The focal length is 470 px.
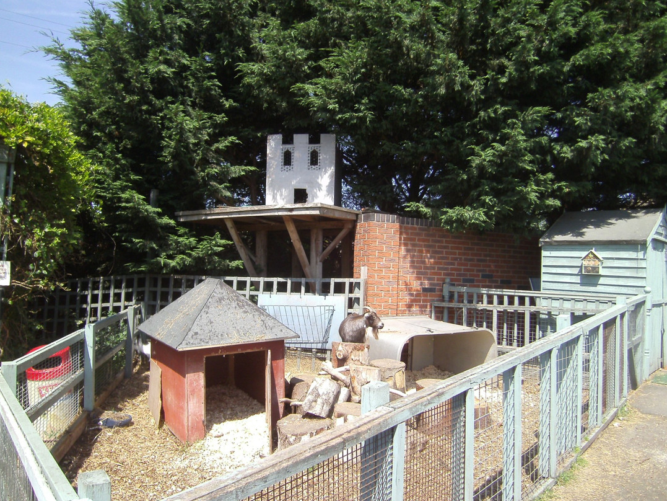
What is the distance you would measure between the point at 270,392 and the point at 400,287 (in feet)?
10.2

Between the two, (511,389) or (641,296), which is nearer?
(511,389)

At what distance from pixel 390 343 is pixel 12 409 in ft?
12.8

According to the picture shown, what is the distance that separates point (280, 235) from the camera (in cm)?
1109

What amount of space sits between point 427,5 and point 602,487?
6121 millimetres

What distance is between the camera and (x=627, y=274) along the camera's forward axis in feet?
20.3

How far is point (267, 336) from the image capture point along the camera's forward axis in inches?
186

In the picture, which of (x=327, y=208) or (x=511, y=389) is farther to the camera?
(x=327, y=208)

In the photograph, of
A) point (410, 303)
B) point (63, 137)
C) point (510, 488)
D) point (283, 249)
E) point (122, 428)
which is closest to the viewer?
point (510, 488)

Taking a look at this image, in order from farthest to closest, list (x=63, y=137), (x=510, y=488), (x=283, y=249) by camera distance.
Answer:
(x=283, y=249) → (x=63, y=137) → (x=510, y=488)

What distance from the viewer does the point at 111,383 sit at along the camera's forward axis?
608 cm

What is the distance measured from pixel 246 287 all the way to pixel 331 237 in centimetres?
394

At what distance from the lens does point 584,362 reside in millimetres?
5892

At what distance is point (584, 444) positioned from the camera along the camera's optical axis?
3.80 m

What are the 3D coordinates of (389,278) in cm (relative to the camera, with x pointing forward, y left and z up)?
(717, -87, -43)

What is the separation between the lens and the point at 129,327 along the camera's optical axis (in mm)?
6815

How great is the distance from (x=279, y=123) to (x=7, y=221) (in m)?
5.12

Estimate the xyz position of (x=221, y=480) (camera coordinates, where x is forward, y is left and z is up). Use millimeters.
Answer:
(1338, 322, -661)

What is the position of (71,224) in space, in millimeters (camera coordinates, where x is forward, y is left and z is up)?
(6237, 3506, 352)

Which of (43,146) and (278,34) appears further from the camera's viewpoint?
(278,34)

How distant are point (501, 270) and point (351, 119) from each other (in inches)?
145

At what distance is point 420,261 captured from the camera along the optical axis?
7362 millimetres

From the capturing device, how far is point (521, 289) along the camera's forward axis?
27.6ft
